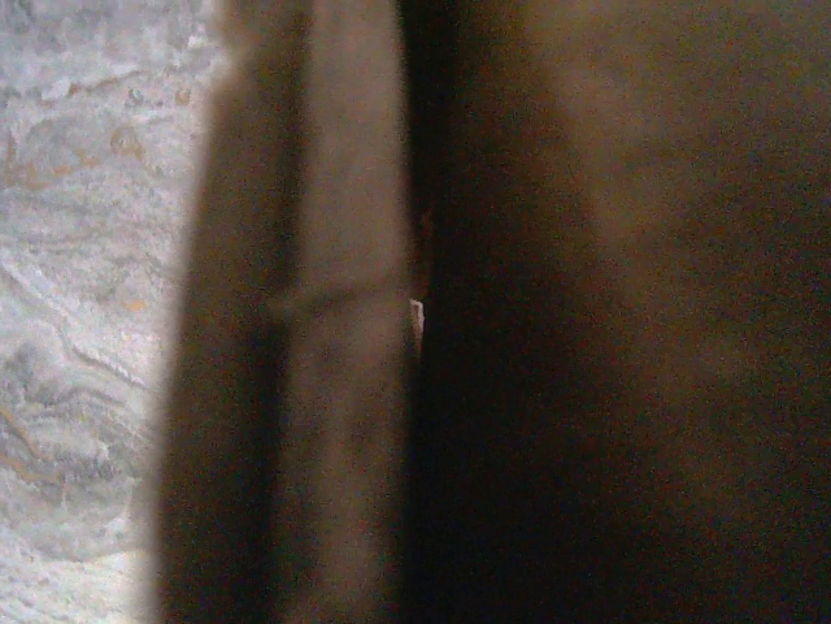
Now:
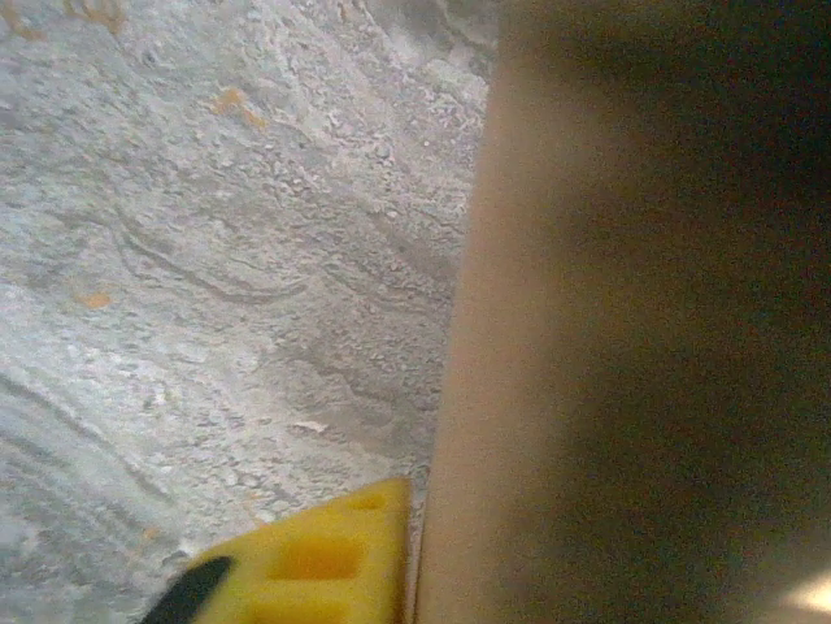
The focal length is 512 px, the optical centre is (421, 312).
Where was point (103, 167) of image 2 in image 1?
[136, 231]
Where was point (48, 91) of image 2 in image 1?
[104, 193]
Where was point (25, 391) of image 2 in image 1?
[97, 362]
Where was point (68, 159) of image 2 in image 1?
[116, 228]
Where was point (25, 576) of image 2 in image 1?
[102, 475]
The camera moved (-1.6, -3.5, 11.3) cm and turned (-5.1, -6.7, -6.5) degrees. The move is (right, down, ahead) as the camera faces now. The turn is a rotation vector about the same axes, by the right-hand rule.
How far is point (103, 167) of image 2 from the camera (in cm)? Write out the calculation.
Match in image 1: (136, 231)
Lens distortion: small
Without the rotation = (136, 231) rotated by (5.1, 6.7, 6.5) degrees = (218, 162)
Shift in x = 218 - 103 = 115 px
Pixels from centre = 218 - 421 = -203 px
Depth = (focal length * move right - pixels from centre * move ahead) / shift = (512 * (-1.6) - (-203) * 11.3) / 115 = (-819.2 - (-2293.9)) / 115 = 1474.7 / 115 = 12.8 cm
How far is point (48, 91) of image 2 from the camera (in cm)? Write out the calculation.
Match in image 1: (104, 193)
Lens distortion: small
Without the rotation = (104, 193) rotated by (5.1, 6.7, 6.5) degrees = (191, 122)
Shift in x = 191 - 48 = 143 px
Pixels from centre = 191 - 421 = -230 px
Depth = (focal length * move right - pixels from centre * move ahead) / shift = (512 * (-1.6) - (-230) * 11.3) / 143 = (-819.2 - (-2599)) / 143 = 1779.8 / 143 = 12.4 cm
